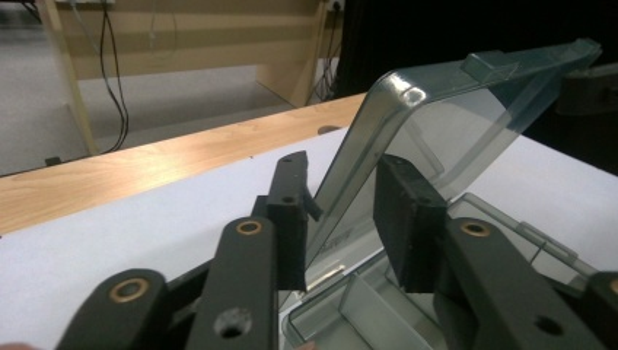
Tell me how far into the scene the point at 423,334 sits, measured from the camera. 20 cm
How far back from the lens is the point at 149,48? 125 cm
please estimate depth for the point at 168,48 129 cm
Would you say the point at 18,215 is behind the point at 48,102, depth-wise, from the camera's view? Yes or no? No
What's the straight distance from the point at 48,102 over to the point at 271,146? 185 cm
